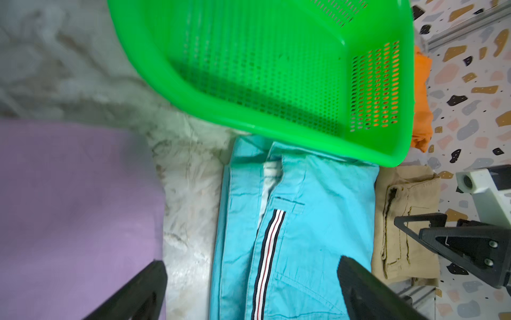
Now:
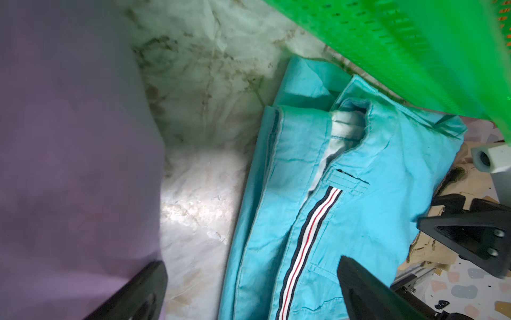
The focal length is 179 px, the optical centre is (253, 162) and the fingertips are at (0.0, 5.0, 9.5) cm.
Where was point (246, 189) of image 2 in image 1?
[219, 219]
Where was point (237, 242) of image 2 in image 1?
[216, 259]
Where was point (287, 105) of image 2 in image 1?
[235, 163]
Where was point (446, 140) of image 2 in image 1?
[358, 169]
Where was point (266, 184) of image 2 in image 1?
[228, 211]
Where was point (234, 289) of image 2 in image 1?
[218, 299]
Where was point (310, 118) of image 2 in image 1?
[248, 168]
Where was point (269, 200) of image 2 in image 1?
[232, 222]
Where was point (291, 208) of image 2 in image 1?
[249, 227]
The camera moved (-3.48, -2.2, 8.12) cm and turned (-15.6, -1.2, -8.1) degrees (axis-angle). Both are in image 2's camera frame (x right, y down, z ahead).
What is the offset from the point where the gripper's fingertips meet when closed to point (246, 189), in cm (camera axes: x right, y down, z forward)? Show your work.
Match in image 1: (219, 219)
Lens distortion: small
With the camera's turn undone = (219, 219) rotated by (15.6, 1.2, 8.1) degrees = (220, 164)
Parallax in x = 220 - 246 = -26 px
Pixels from centre = 220 - 253 = -33 px
Depth = (focal length * move right - pixels from centre * move ahead) / parallax = (179 * (-3.48) - (-33) * 8.12) / (-26) = (-622.92 - (-267.96)) / (-26) = -354.96 / (-26) = 13.7 cm
Right of the camera ≈ -0.5 cm
Down from the camera ≈ 1.9 cm
From the fingertips = (right, down, depth) - fingertips = (-0.5, 1.9, 13.7) - (0.0, 5.0, 9.5) = (-0.5, -3.1, 4.2) cm
Would the fingertips close on that exact spot? no
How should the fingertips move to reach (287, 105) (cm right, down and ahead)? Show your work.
Match in image 1: (235, 163)
Lens distortion: small
With the camera's turn undone = (235, 163) rotated by (15.6, 1.2, 8.1) degrees = (242, 111)
Parallax in x = 242 - 287 = -45 px
Pixels from centre = 242 - 253 = -11 px
Depth = (focal length * move right - pixels from centre * move ahead) / parallax = (179 * (-3.48) - (-11) * 8.12) / (-45) = (-622.92 - (-89.32)) / (-45) = -533.6 / (-45) = 11.9 cm
Right of the camera ≈ 2.3 cm
Down from the camera ≈ -3.6 cm
From the fingertips = (right, down, depth) - fingertips = (2.3, -3.6, 11.9) - (0.0, 5.0, 9.5) = (2.3, -8.6, 2.4) cm
Would the fingertips close on that exact spot? no
